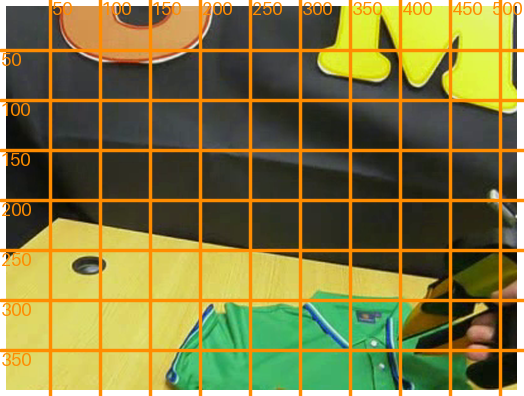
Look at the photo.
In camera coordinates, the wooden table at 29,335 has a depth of 38 cm.
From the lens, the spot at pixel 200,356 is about 41 cm away.
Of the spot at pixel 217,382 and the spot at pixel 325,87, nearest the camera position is the spot at pixel 217,382.
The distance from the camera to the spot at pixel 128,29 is 58 cm.
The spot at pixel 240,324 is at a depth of 48 cm.
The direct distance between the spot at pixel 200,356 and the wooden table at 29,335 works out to 20 cm.
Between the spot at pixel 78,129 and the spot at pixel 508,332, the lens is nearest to the spot at pixel 508,332.
